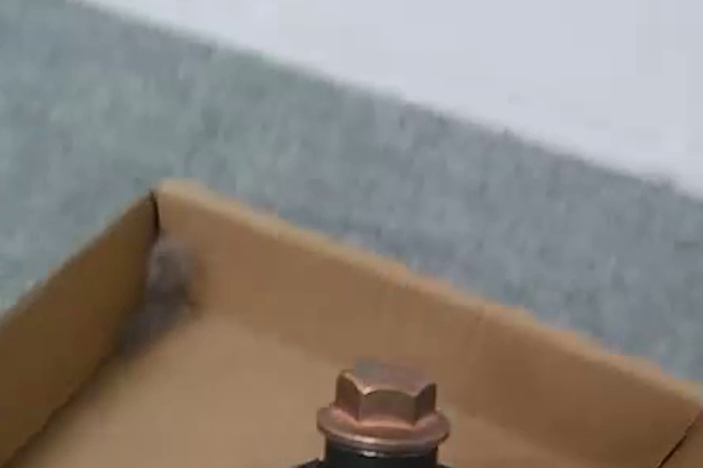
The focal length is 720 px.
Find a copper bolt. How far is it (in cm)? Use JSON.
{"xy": [382, 411], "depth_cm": 11.0}
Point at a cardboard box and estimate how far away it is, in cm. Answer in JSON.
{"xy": [71, 449], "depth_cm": 17.9}
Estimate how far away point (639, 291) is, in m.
0.251
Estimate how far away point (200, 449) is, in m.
0.185
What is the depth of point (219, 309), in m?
0.212
